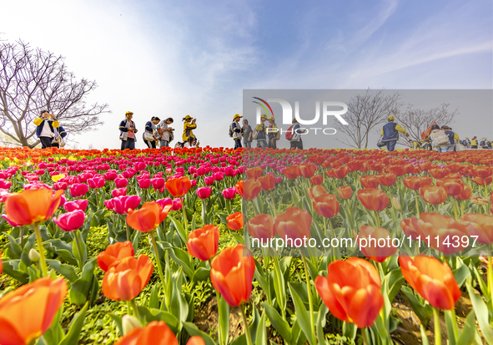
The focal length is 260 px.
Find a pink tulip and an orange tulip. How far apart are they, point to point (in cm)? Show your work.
Pink tulip: pixel (71, 220), depth ≈ 49.7 cm
Orange tulip: pixel (352, 291), depth ≈ 25.6 cm
Offset across the image ≈ 43.8 cm
Depth offset = 49.7 - 25.6 = 24.1 cm
Straight-line distance = √(offset across the image² + depth offset²) = √(43.8² + 24.1²) = 50.0 cm
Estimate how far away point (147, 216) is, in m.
0.444
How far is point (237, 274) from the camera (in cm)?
29.4
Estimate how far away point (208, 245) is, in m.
0.390
